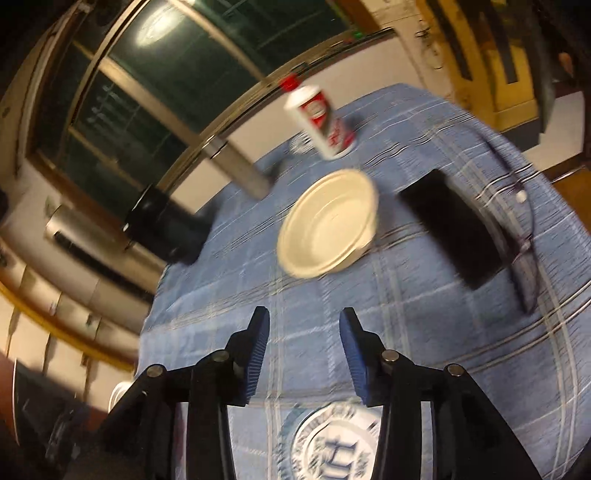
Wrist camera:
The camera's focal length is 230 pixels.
Question: depth of the spot at pixel (231, 91)
A. 377.5 centimetres
B. 200.5 centimetres
C. 710.8 centimetres
D. 106.5 centimetres
Answer: D. 106.5 centimetres

Question: Straight-line distance, the spot at pixel (231, 91) to the spot at pixel (354, 306)?
A. 267.6 centimetres
B. 141.1 centimetres
Answer: B. 141.1 centimetres

Question: From the camera's point of view, is the spot at pixel (290, 284) more than 50 centimetres away?
A. No
B. Yes
Answer: A. No

